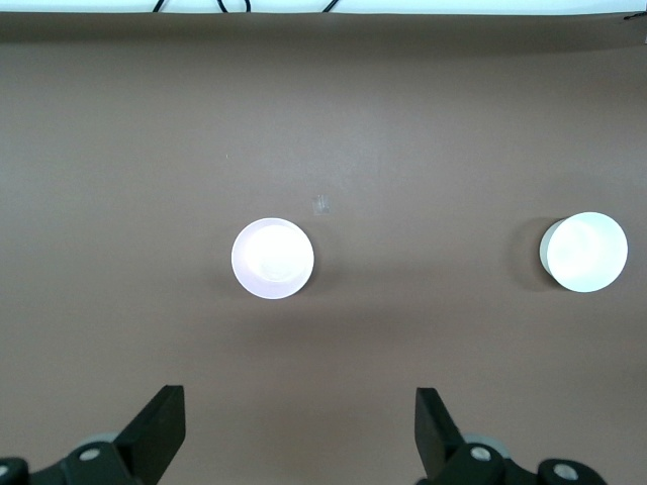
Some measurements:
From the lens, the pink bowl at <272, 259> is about 61 cm away.
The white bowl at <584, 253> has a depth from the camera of 60 cm.
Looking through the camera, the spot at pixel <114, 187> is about 60 cm away.
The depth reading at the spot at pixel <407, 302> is 62 cm.
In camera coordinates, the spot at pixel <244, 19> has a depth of 58 cm.
